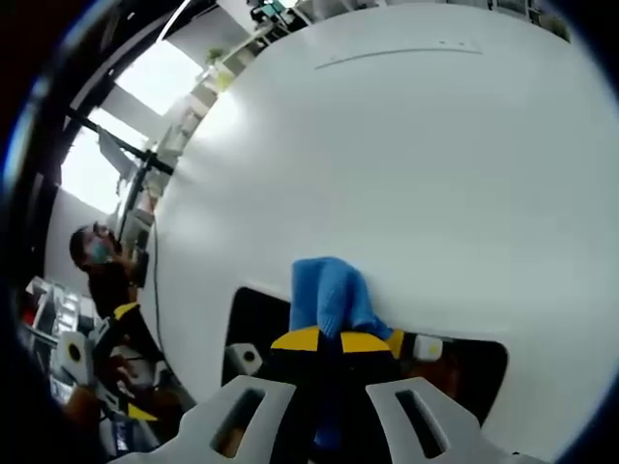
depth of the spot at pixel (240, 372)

15.3 centimeters.

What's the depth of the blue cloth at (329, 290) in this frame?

11.1 centimeters.

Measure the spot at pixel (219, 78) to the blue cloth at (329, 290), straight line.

416.8 centimeters.

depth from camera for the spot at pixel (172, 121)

294.4 centimeters.

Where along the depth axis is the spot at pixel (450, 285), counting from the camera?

10.8 centimeters.

